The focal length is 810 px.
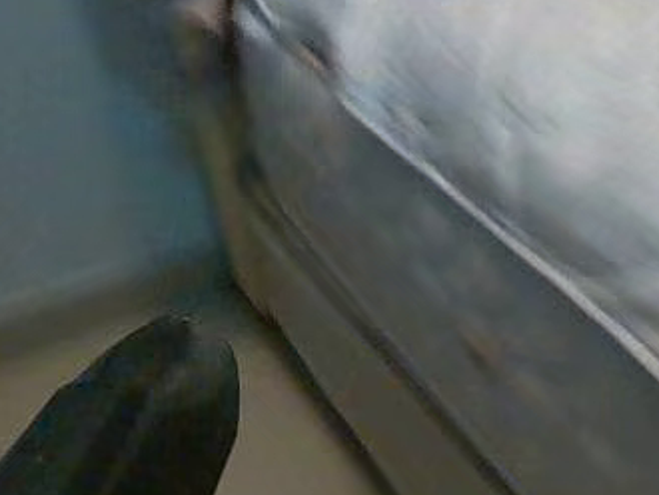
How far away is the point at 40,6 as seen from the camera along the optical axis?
1.015 m

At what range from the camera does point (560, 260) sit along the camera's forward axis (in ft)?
1.341

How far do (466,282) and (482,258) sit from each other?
0.030 metres

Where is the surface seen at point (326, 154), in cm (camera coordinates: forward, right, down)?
(70.2, 0.0, -7.9)

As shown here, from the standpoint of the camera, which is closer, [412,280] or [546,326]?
[546,326]

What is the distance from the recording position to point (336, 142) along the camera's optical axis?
0.671 m

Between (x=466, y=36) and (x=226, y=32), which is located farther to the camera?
(x=226, y=32)

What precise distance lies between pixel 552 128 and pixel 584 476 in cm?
19.7

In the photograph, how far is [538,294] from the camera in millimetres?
427

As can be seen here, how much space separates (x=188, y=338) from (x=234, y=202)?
101.2cm

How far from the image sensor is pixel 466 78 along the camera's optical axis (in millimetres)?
521

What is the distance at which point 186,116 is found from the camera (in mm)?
1044

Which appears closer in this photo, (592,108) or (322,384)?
(592,108)

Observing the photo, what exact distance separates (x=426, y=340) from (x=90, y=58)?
667mm

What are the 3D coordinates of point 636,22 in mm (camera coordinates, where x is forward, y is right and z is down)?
(485, 190, -140)

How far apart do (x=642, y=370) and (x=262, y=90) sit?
0.584 m

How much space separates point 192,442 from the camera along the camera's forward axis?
0.085m

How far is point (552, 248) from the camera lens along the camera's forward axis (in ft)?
1.364

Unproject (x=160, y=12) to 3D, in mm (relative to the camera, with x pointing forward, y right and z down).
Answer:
(923, -179, -254)

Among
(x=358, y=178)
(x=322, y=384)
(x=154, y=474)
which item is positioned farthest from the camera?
(x=322, y=384)

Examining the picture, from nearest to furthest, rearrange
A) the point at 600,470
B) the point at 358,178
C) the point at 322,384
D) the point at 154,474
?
the point at 154,474 → the point at 600,470 → the point at 358,178 → the point at 322,384

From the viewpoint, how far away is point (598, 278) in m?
0.386

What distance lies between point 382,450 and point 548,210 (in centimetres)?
44.4
